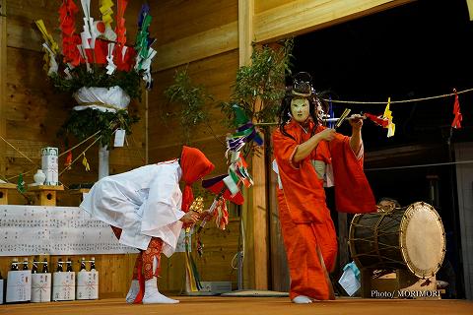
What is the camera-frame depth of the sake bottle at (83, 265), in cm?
583.2
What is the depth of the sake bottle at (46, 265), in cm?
558.6
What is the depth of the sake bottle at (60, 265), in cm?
567.2
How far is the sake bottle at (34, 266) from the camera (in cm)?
554.7
